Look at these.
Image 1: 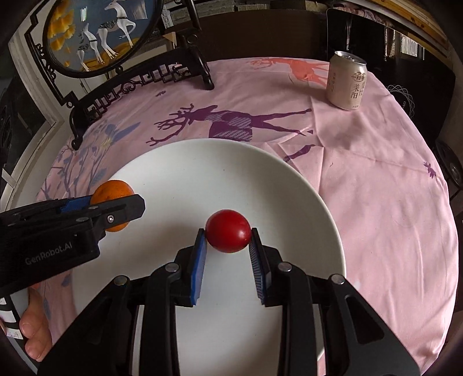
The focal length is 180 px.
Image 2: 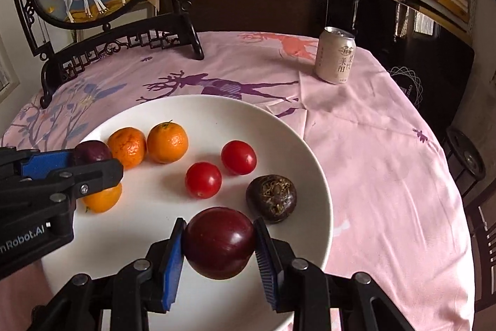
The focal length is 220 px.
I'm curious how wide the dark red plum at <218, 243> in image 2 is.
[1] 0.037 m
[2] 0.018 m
[1] 0.037 m

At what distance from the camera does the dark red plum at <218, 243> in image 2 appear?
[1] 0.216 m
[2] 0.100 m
[2] 0.100 m

